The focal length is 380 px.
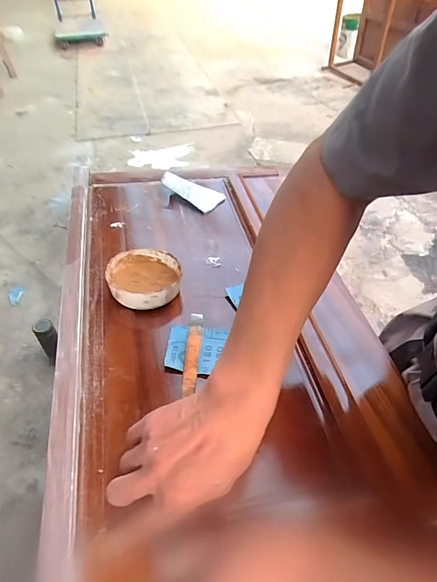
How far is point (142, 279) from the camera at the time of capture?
1.858 ft

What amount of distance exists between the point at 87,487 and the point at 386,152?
15.54 inches

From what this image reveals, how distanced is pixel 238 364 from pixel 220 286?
0.879 ft

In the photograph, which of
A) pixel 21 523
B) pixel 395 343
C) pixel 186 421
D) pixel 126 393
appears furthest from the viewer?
pixel 21 523

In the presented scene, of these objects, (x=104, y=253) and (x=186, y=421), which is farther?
(x=104, y=253)

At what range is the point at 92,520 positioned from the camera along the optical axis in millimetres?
344

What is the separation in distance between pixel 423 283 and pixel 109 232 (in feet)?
5.602

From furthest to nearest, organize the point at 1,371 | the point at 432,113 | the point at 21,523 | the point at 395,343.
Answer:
1. the point at 1,371
2. the point at 21,523
3. the point at 395,343
4. the point at 432,113

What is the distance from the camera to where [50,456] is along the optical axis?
36.4 cm

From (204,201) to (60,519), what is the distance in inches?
21.81

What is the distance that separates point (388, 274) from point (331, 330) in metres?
1.711

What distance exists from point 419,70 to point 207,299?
1.241ft

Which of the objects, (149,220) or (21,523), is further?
(21,523)

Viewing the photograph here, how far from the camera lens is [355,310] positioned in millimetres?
544

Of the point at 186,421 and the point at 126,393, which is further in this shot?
the point at 126,393

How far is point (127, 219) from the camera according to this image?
2.247 feet

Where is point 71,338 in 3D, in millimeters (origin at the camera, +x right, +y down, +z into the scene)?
(-183, 59, 471)

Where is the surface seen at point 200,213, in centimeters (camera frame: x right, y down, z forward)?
(-3.4, -14.7, 71.3)

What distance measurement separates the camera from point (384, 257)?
7.003 feet

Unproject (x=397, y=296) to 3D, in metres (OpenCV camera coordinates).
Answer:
(0.871, 0.026, 1.842)

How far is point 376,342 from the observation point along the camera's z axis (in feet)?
1.751

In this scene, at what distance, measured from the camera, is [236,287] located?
0.549 m

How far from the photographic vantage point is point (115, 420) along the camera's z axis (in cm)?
40.8
